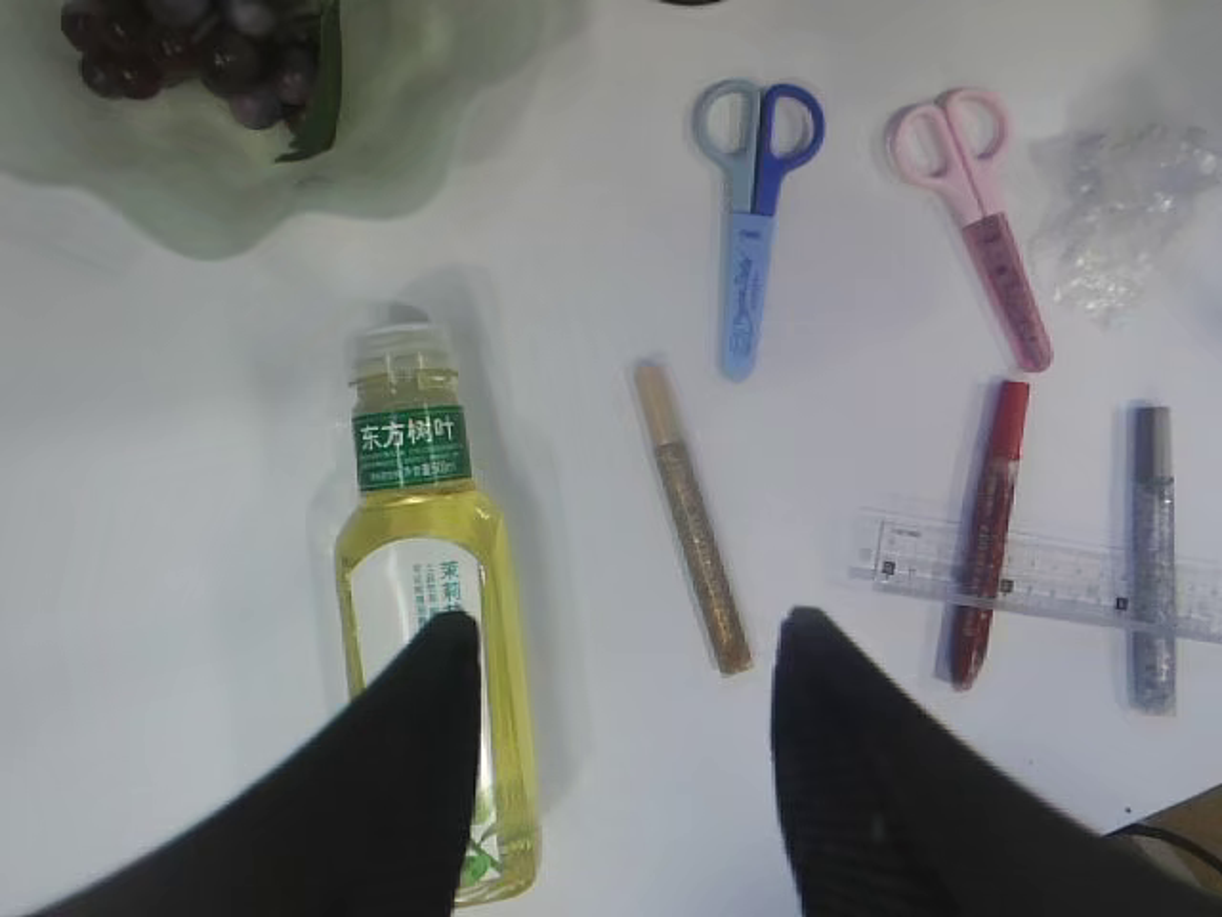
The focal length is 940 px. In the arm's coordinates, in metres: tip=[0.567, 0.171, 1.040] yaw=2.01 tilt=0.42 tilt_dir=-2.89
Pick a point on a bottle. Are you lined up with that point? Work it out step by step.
Bottle: at (422, 549)
Where the gripper would land: (567, 532)
Error right in the image ≈ -0.051 m
Error up in the image ≈ -0.002 m
Image right, in the arm's axes = (cos(yaw), sin(yaw)) = (cos(2.01), sin(2.01)) = (-0.425, 0.905)
Image up, in the arm's axes = (-sin(yaw), cos(yaw)) = (-0.905, -0.425)
Move = error right * image right + error up * image up = -0.051 * (-0.425, 0.905) + (-0.002) * (-0.905, -0.425) = (0.023, -0.045) m
Target = tip + move = (0.567, 0.171) + (0.023, -0.045) = (0.590, 0.126) m
Distance to move = sqrt(0.023^2 + (-0.045)^2) = 0.051 m
Lined up (within 0.02 m)? 0.051 >= 0.02, so no
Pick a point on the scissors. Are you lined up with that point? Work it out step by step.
Scissors: at (753, 170)
Where the gripper would land: (567, 532)
Error right in the image ≈ 0.075 m
Error up in the image ≈ 0.148 m
Image right, in the arm's axes = (cos(yaw), sin(yaw)) = (cos(2.01), sin(2.01)) = (-0.425, 0.905)
Image up, in the arm's axes = (-sin(yaw), cos(yaw)) = (-0.905, -0.425)
Move = error right * image right + error up * image up = 0.075 * (-0.425, 0.905) + 0.148 * (-0.905, -0.425) = (-0.166, 0.005) m
Target = tip + move = (0.567, 0.171) + (-0.166, 0.005) = (0.401, 0.176) m
Distance to move = sqrt((-0.166)^2 + 0.005^2) = 0.166 m
Lined up (within 0.02 m)? 0.166 >= 0.02, so no
